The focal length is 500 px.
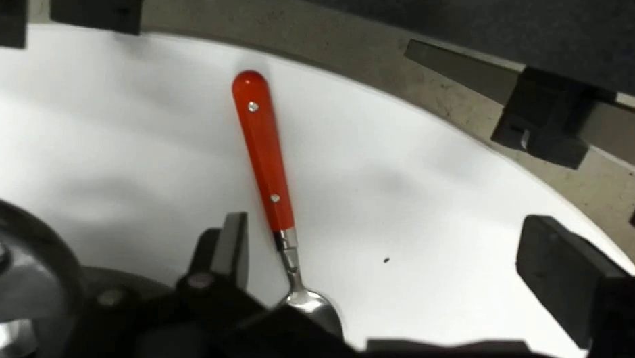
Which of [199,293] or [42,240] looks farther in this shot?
[42,240]

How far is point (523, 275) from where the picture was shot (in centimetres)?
16.4

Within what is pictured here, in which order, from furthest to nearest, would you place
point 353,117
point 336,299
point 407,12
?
point 336,299 > point 353,117 > point 407,12

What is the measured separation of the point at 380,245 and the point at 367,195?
0.109 ft

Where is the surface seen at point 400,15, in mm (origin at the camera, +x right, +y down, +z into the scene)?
(25, -49, 149)

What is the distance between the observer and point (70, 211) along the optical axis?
260 millimetres

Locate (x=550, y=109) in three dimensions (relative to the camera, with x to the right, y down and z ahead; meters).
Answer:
(0.092, -0.027, 0.202)

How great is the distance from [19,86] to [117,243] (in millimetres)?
97

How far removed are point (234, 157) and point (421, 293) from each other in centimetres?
14.0

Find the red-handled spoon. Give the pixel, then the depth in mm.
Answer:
(264, 152), 254 mm

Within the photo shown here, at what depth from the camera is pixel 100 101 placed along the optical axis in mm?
234

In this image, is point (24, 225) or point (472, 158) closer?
point (24, 225)

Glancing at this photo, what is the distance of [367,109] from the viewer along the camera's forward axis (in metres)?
0.254

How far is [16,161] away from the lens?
243 millimetres

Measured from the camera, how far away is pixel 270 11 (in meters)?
1.008

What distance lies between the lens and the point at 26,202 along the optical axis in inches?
10.05

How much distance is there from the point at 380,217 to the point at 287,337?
19.6 centimetres

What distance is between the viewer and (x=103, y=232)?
268mm
